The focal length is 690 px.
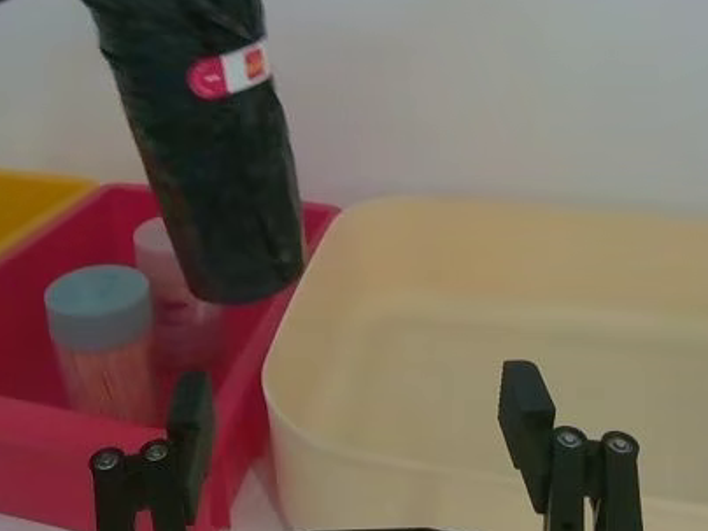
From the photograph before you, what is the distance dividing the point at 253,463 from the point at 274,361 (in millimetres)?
71

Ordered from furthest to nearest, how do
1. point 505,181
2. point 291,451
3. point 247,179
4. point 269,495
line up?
1. point 505,181
2. point 269,495
3. point 291,451
4. point 247,179

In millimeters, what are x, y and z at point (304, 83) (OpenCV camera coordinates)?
(-36, -132, 491)

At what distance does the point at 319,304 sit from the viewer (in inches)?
15.43

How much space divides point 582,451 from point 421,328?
303mm

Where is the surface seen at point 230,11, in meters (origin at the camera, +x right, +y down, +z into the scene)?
(-0.032, -0.066, 0.174)

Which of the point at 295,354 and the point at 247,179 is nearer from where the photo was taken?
the point at 247,179

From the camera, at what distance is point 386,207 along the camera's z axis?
45.6cm

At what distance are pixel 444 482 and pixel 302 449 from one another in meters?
0.053

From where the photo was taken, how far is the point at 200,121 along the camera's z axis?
0.185m

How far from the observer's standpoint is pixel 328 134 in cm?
50.7

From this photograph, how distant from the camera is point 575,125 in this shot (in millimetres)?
468

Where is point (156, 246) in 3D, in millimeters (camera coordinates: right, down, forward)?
(-108, -11, 373)

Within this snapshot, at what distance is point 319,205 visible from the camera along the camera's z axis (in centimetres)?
45.7

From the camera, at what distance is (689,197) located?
0.472m

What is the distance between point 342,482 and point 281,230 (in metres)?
0.104

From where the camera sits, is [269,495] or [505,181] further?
[505,181]

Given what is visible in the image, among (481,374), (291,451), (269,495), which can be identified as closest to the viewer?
(291,451)

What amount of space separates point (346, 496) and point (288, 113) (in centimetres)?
31.7

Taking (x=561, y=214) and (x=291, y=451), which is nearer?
(x=291, y=451)

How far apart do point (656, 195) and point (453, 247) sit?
0.146 meters

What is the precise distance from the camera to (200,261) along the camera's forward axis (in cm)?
21.1

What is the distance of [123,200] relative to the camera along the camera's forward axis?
47.1 centimetres
